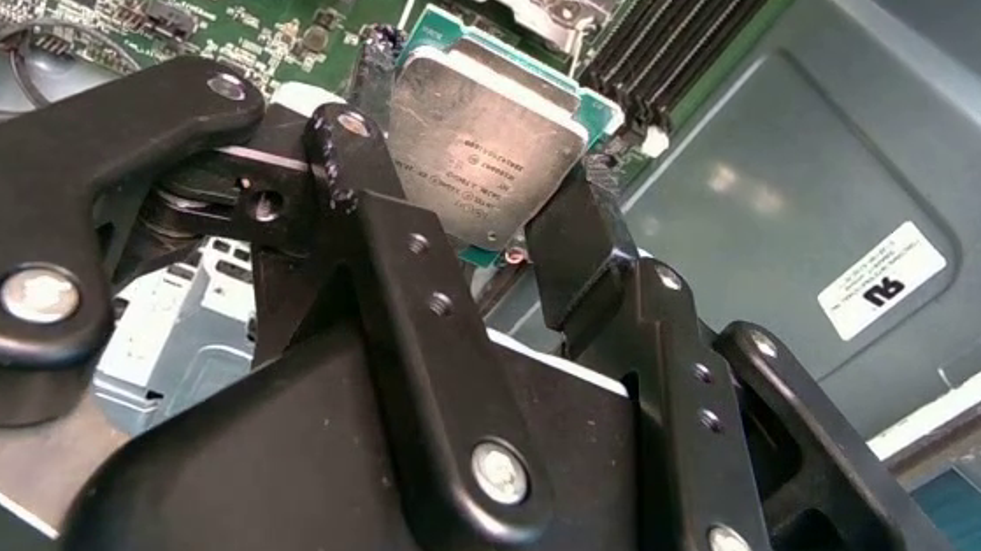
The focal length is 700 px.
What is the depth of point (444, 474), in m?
0.062
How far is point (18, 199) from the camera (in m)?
0.070
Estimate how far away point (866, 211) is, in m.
0.181
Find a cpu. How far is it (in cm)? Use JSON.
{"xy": [485, 150], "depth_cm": 14.9}
